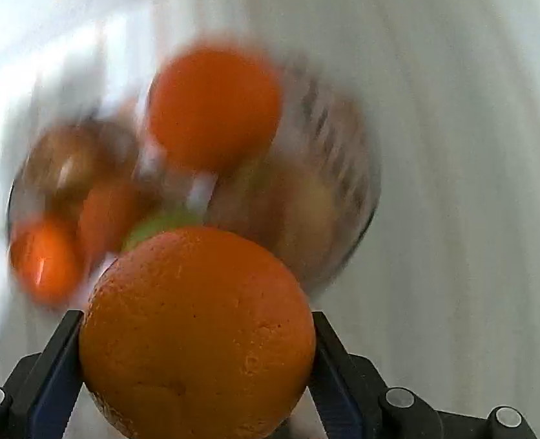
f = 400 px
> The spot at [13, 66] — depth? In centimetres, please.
34.2
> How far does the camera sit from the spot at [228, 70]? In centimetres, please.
19.7
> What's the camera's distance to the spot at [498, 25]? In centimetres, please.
23.8
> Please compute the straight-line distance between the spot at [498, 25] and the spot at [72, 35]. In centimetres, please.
37.9
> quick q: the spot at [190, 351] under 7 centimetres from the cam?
No
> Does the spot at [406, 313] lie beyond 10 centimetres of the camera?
Yes
